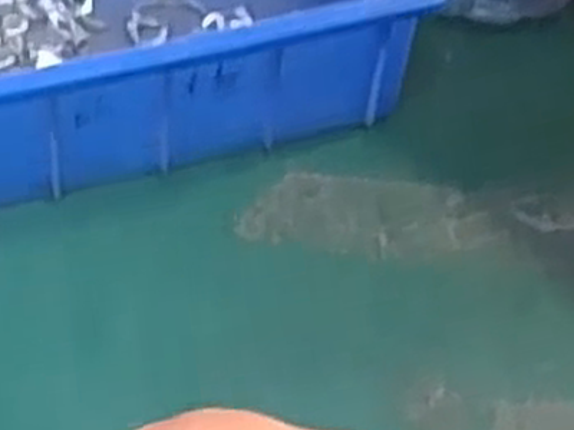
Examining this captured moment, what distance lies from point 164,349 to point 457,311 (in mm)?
109

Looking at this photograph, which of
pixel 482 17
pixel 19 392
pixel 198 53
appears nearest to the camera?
pixel 19 392

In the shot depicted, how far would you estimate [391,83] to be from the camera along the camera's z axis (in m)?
0.495

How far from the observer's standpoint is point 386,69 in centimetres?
48.9

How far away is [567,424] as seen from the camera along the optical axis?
41.4 centimetres

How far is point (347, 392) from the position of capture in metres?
0.418

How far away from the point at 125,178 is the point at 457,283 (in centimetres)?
13.6

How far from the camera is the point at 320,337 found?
43.1 cm

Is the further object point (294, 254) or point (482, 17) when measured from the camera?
point (482, 17)

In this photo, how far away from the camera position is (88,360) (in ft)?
1.333

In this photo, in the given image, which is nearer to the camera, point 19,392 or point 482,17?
point 19,392

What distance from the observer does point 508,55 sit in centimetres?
55.1

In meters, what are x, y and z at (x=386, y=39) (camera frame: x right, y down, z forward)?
(0.039, -0.071, 0.471)

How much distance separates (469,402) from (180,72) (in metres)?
0.159

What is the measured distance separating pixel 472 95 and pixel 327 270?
0.128 m

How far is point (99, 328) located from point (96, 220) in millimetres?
53

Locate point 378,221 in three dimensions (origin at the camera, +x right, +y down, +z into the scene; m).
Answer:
(0.035, 0.002, 0.470)

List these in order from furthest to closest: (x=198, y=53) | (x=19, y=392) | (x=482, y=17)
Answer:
(x=482, y=17)
(x=198, y=53)
(x=19, y=392)

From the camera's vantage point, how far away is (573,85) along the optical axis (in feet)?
1.769

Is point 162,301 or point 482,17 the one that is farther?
point 482,17

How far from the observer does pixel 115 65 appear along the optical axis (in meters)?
0.433

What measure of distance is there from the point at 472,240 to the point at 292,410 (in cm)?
10.9

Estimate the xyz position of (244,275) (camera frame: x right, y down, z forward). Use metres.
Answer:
(-0.017, 0.023, 0.445)
